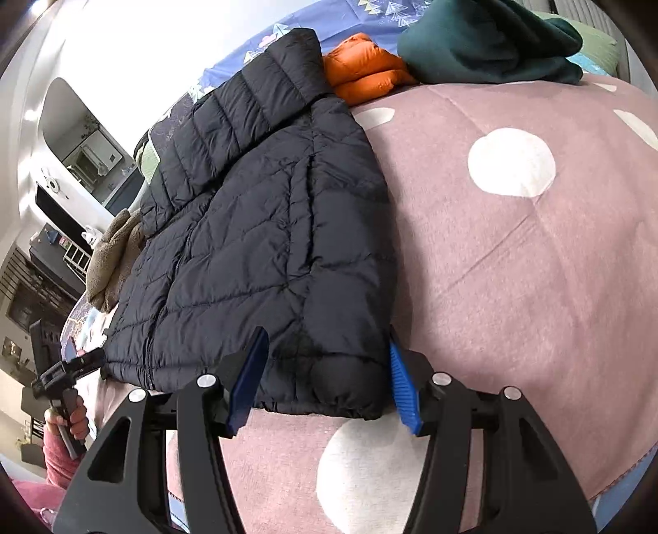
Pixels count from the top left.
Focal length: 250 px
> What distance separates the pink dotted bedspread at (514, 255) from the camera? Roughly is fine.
Around 0.10 m
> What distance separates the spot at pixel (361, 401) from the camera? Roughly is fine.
Around 0.09 m
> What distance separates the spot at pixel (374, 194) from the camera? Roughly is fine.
Around 0.16 m
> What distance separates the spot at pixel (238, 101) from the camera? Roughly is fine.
Around 0.30 m
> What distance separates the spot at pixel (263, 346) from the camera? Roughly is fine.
Around 0.11 m
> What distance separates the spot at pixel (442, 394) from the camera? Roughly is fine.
Around 0.07 m
